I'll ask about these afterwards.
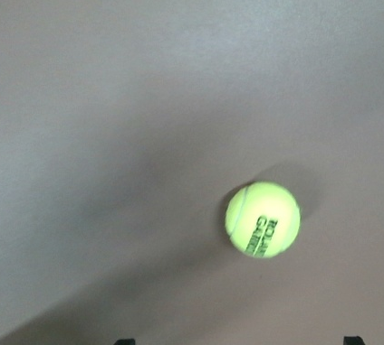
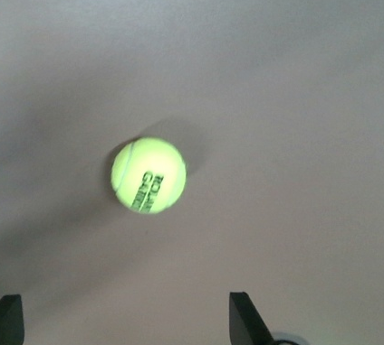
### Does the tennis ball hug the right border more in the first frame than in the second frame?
yes

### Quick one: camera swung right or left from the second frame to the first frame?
left

